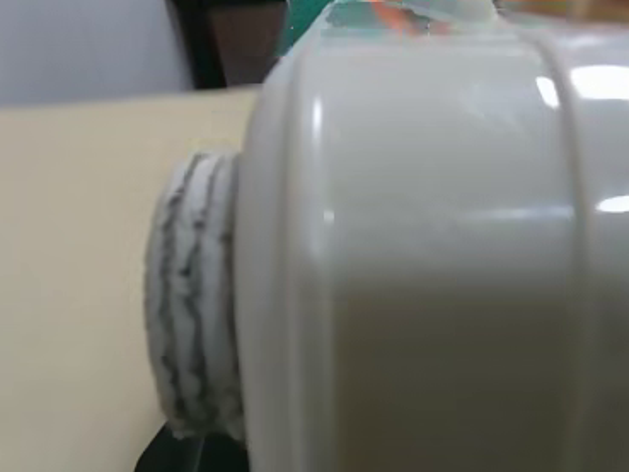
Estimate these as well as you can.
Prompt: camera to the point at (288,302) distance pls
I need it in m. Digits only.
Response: 0.056

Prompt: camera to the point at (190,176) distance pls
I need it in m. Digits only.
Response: 0.065

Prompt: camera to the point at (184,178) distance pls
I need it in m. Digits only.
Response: 0.065

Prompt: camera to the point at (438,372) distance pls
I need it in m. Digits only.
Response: 0.056

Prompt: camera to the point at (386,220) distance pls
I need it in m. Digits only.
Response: 0.056

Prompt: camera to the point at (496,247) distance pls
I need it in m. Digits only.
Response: 0.055

